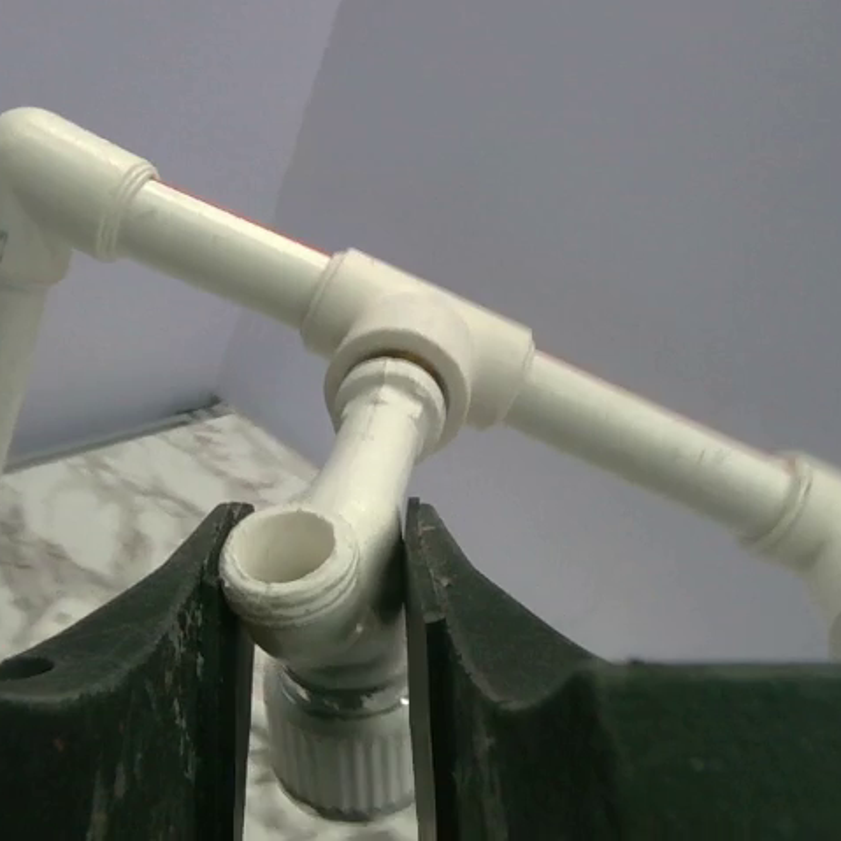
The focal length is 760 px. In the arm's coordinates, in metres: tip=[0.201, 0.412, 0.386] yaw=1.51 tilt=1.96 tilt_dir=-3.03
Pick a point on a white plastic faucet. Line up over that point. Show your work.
White plastic faucet: at (438, 367)
Where the gripper would land: (331, 520)
Offset right in the picture ≈ 0.020 m
Offset up in the picture ≈ 0.058 m
Picture right, in the arm's axes = (cos(yaw), sin(yaw)) = (cos(1.51), sin(1.51)) = (0.061, 0.998)
Picture up, in the arm's axes = (-sin(yaw), cos(yaw)) = (-0.998, 0.061)
Move = offset right × picture right + offset up × picture up = 0.020 × (0.061, 0.998) + 0.058 × (-0.998, 0.061) = (-0.057, 0.023) m
Target = tip + move = (0.201, 0.412) + (-0.057, 0.023) = (0.144, 0.435) m
Length of the move = √((-0.057)² + 0.023²) = 0.061 m
Lined up to begin with (within 0.02 m)? 0.061 ≥ 0.02, so no
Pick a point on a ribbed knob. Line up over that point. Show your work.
Ribbed knob: at (339, 731)
Where the gripper would land: (331, 520)
Offset right in the picture ≈ 0.011 m
Offset up in the picture ≈ -0.030 m
Picture right, in the arm's axes = (cos(yaw), sin(yaw)) = (cos(1.51), sin(1.51)) = (0.061, 0.998)
Picture up, in the arm's axes = (-sin(yaw), cos(yaw)) = (-0.998, 0.061)
Move = offset right × picture right + offset up × picture up = 0.011 × (0.061, 0.998) + (-0.030) × (-0.998, 0.061) = (0.031, 0.009) m
Target = tip + move = (0.201, 0.412) + (0.031, 0.009) = (0.232, 0.421) m
Length of the move = √(0.031² + 0.009²) = 0.032 m
Lined up to begin with (within 0.02 m)? 0.032 ≥ 0.02, so no
